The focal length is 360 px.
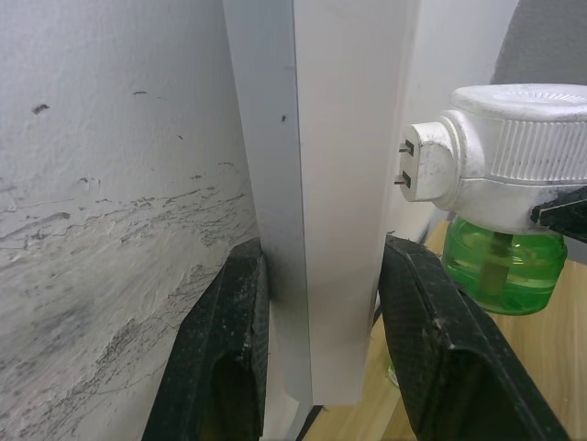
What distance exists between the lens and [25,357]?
0.081 m

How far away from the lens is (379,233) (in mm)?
76

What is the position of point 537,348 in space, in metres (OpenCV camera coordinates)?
(0.243, 0.131, 0.356)

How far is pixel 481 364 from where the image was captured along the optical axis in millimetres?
57

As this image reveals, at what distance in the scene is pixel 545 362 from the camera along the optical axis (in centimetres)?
34.3

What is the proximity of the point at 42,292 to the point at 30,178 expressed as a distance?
2.6 centimetres

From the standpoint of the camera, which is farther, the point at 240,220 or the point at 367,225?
the point at 240,220

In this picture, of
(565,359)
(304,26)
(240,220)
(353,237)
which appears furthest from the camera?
(565,359)

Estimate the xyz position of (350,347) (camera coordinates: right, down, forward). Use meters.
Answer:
(0.016, 0.036, 0.099)

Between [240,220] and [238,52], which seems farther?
[240,220]

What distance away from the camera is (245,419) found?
6.7 cm

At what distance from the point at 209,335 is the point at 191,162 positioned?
0.154 feet

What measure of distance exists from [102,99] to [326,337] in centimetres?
7.7

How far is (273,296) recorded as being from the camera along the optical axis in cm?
9.4

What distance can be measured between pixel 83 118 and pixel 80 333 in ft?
0.168

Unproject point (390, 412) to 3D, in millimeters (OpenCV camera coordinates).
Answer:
(81, 163, 299)

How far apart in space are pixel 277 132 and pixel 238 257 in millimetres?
33

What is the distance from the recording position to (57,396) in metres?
0.092

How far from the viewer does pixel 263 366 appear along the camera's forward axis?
0.073 meters

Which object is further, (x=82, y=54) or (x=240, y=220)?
(x=240, y=220)

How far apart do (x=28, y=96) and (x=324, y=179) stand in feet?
0.175

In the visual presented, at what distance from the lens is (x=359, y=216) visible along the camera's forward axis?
0.074m

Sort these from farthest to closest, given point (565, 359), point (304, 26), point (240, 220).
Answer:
1. point (565, 359)
2. point (240, 220)
3. point (304, 26)
